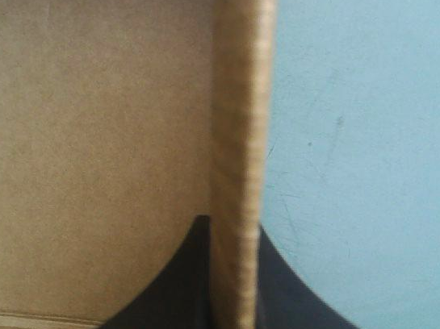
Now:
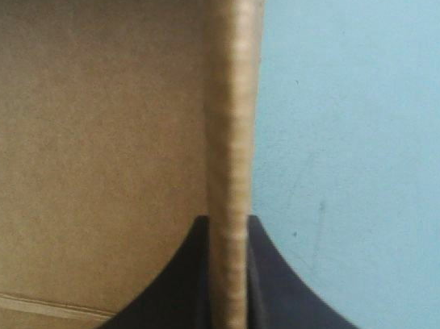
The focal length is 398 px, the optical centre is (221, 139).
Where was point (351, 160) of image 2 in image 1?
[374, 80]
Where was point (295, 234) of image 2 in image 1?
[309, 144]
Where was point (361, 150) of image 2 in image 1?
[385, 70]
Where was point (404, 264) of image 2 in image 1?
[413, 180]
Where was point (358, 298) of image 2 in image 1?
[364, 205]
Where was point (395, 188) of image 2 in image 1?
[414, 109]
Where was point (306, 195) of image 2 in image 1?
[325, 109]
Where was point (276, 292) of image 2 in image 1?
on the gripper
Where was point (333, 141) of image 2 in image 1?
[358, 60]
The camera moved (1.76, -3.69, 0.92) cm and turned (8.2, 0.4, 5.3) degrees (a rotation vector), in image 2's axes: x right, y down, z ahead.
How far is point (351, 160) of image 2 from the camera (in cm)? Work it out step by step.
In image 1: (374, 80)
Lens distortion: small
Corrected for the turn = (374, 80) rotated by (-8.2, -0.4, -5.3) degrees = (365, 124)
Disparity in y = 124 − 160 = -36 px
Pixels from centre = 124 − 139 = -15 px
Depth = (focal length × move down − pixels from centre × move ahead) / disparity = (398 × (-3.69) − (-15) × 0.92) / (-36) = (-1468.62 − (-13.8)) / (-36) = -1454.82 / (-36) = 40.4 cm
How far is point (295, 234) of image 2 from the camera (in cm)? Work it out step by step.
In image 1: (309, 144)
Lens distortion: small
Corrected for the turn = (309, 144) rotated by (-8.2, -0.4, -5.3) degrees = (310, 193)
Disparity in y = 193 − 234 = -41 px
Pixels from centre = 193 − 139 = 54 px
Depth = (focal length × move down − pixels from centre × move ahead) / disparity = (398 × (-3.69) − 54 × 0.92) / (-41) = (-1468.62 − 49.68) / (-41) = -1518.3 / (-41) = 37.0 cm
